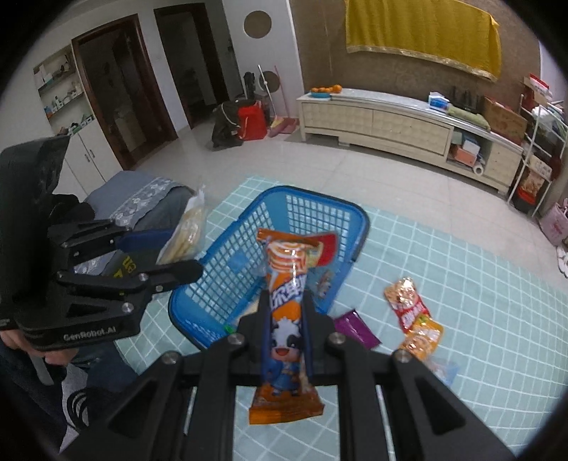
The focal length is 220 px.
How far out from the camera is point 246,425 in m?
0.221

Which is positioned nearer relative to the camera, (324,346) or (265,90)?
(324,346)

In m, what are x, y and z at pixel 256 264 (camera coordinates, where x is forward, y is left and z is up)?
(0.366, 0.049, -0.041)

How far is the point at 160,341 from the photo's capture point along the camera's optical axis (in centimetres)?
31.5

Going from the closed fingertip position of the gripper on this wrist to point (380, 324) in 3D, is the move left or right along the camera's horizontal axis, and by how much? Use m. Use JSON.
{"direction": "right", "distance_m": 0.143}

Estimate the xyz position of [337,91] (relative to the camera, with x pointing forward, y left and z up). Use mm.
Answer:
(1220, -356, 1028)

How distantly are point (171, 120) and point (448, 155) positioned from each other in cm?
291.0

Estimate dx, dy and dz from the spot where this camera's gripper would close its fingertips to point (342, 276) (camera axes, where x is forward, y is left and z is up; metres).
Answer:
(0.099, -0.060, -0.002)

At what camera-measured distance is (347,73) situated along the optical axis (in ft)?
4.205

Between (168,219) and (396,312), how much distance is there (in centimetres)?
71.6

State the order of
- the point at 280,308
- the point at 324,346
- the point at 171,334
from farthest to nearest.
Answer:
the point at 171,334 > the point at 280,308 > the point at 324,346

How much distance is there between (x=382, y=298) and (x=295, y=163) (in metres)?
1.271

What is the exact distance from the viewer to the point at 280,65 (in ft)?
4.651

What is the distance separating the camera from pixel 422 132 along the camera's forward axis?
106.3 centimetres

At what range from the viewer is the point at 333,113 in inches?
51.42

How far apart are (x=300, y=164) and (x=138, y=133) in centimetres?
291.1

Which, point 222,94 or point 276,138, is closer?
point 276,138

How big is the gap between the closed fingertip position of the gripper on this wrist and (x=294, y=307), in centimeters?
3.6

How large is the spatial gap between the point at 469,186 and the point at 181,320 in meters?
1.649

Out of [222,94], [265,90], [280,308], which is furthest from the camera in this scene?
[222,94]

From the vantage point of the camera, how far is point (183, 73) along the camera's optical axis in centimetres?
236.2

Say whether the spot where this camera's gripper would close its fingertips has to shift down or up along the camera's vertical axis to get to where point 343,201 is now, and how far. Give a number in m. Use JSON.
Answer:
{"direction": "up", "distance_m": 0.091}

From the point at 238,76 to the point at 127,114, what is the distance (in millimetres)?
1764

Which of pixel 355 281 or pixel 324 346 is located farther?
pixel 355 281

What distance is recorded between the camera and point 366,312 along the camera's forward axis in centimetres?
30.9

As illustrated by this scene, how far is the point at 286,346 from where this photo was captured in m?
0.085

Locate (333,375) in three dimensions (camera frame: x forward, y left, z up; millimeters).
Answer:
(63, -16, -46)
